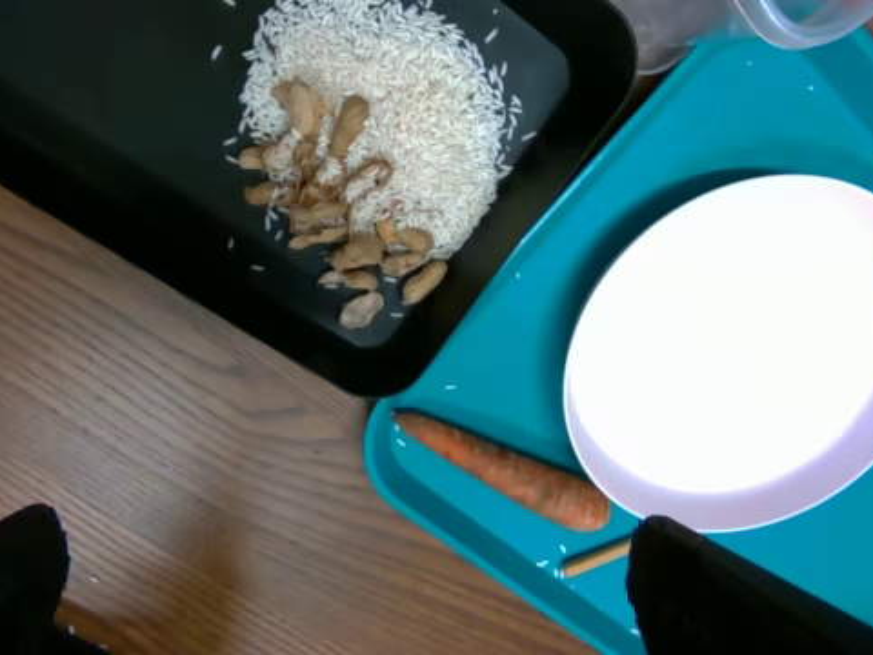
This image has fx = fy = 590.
Prompt: From the wrist cam's point of view, where is the teal tray at <761, 110> relative to the gripper's aim, horizontally and vertically? I need it in millimetres. A rough figure will do. Don't use digits.
Response: Right one hundred ninety-one millimetres / up forty-four millimetres

Prompt: Along the approach axis only, how far from the fingertips to the teal tray at <761, 110>? I need it in millimetres. A rough figure will do. Don't use digits.
Response: Two hundred nineteen millimetres

